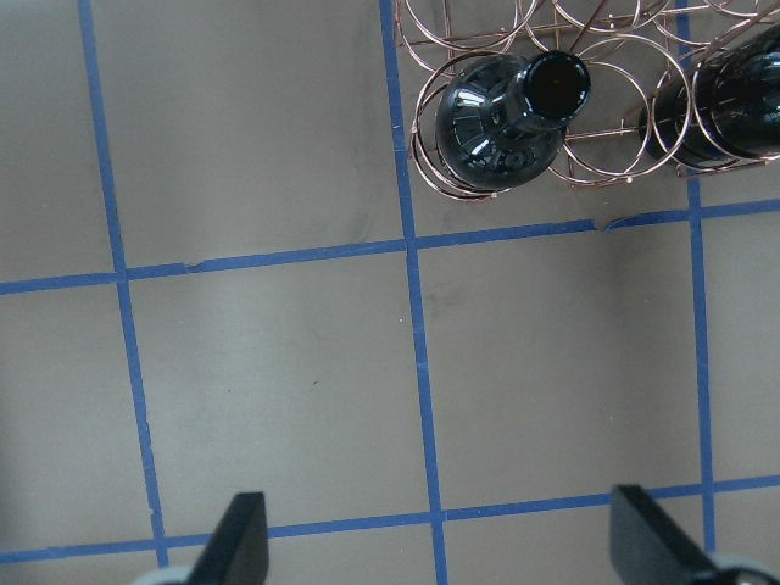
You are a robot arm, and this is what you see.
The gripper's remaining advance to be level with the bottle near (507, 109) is 10 cm.
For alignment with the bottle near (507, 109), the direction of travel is right.
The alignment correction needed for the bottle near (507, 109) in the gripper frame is 4 cm to the right and 13 cm up.
